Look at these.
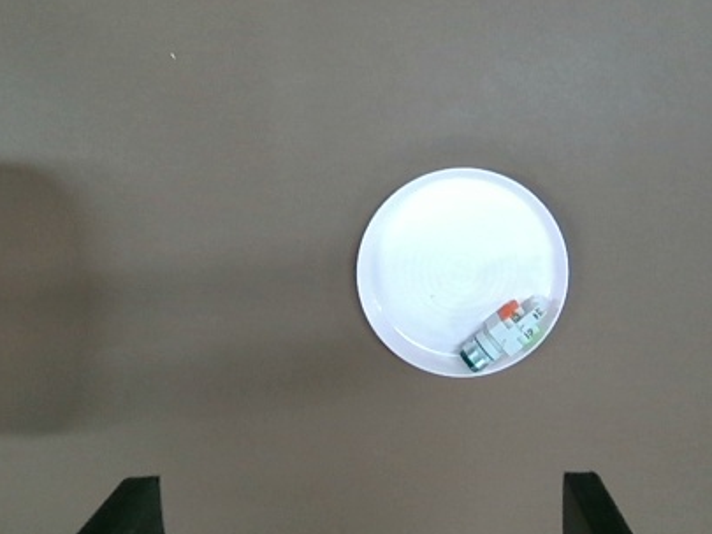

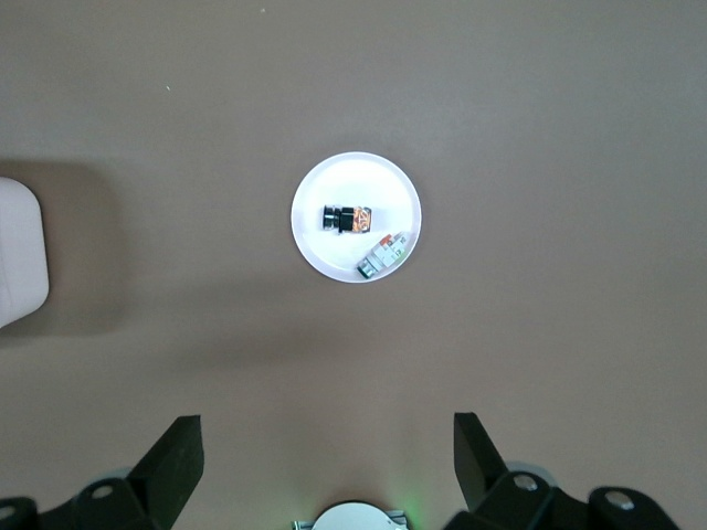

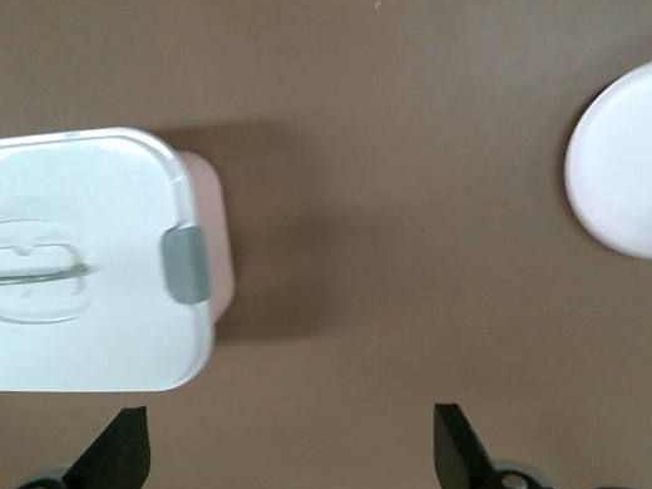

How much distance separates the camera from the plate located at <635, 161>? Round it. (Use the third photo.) I'd estimate 47 cm.
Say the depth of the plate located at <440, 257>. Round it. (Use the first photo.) 60 cm from the camera.
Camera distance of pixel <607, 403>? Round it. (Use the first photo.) It's roughly 61 cm from the lens.
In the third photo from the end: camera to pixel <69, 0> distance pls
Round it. About 60 cm.
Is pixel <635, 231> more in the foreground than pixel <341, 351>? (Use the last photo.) Yes
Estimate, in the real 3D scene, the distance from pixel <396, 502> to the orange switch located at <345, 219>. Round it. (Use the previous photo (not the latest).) Straight line: 48 cm.
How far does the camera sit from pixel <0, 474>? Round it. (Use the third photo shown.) 70 cm or so.
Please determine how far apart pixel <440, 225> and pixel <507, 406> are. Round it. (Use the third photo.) My estimate is 22 cm.
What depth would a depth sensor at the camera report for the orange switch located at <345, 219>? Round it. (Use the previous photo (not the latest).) It's roughly 60 cm from the lens.
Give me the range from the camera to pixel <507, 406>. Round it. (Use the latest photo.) 55 cm.
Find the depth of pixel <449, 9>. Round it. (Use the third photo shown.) 47 cm, roughly.
